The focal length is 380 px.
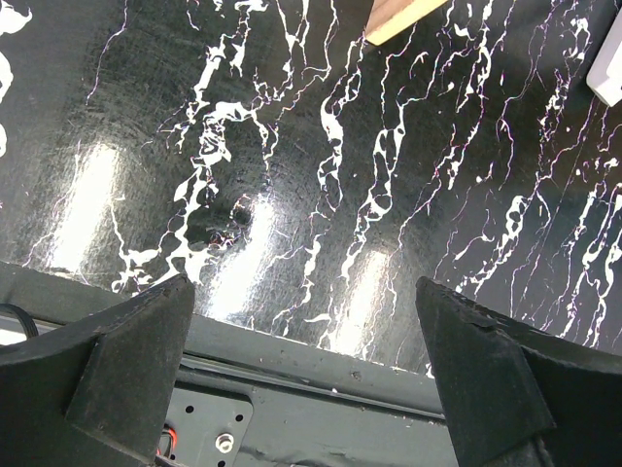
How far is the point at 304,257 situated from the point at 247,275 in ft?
0.159

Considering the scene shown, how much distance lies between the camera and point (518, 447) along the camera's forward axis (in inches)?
3.11

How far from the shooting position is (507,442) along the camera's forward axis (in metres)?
0.083

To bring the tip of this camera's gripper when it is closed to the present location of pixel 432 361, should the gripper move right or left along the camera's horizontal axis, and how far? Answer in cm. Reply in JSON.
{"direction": "right", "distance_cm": 4.4}

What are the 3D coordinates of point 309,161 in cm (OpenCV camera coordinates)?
(-0.2, -5.9, 30.0)

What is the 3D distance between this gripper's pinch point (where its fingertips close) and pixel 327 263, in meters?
0.168

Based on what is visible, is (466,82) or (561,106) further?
(561,106)

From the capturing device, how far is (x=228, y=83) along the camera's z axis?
271mm

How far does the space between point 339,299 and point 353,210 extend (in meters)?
0.076

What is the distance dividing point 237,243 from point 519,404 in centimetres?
23.6

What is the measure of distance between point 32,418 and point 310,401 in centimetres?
29.3

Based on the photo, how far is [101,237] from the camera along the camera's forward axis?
257 millimetres

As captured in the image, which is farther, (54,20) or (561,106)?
(561,106)

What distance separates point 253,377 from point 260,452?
0.065 m

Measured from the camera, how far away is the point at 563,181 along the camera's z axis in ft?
1.305

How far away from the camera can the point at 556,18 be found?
366mm

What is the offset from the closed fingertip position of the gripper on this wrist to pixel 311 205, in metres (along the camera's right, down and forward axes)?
(0.001, -0.044, 0.157)

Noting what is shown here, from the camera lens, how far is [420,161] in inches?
13.16

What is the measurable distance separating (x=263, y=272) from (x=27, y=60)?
20.5 centimetres

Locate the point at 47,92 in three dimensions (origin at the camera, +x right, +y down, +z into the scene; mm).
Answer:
(-167, -90, 235)

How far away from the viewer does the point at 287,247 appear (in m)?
0.304

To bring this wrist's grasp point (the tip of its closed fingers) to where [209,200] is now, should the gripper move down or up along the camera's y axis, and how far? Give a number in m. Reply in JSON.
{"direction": "up", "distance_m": 0.046}

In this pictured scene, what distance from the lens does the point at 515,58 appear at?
1.166 feet

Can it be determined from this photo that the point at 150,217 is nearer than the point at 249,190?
Yes

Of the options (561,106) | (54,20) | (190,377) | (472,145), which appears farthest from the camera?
(561,106)

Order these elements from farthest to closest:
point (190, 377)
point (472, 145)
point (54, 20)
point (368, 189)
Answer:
point (472, 145), point (368, 189), point (190, 377), point (54, 20)

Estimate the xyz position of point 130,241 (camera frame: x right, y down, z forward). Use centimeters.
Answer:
(-12.7, 0.3, 26.4)
